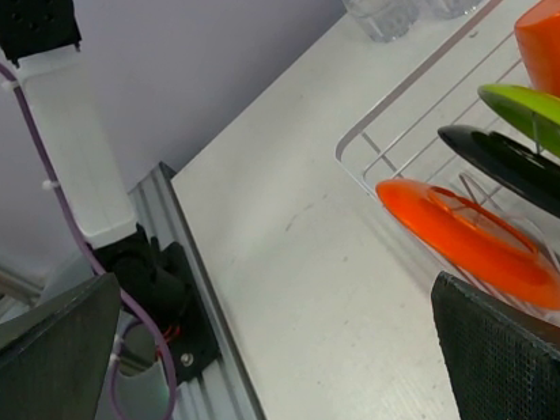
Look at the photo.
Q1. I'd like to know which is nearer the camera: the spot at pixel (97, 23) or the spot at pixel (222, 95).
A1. spot at pixel (97, 23)

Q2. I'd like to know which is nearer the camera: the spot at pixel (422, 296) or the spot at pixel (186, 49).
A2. spot at pixel (422, 296)

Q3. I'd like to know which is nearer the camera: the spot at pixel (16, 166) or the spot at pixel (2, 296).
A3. spot at pixel (16, 166)

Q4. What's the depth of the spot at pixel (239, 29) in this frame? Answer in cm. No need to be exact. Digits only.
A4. 78

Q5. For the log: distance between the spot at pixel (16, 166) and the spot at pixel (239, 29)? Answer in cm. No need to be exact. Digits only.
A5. 39

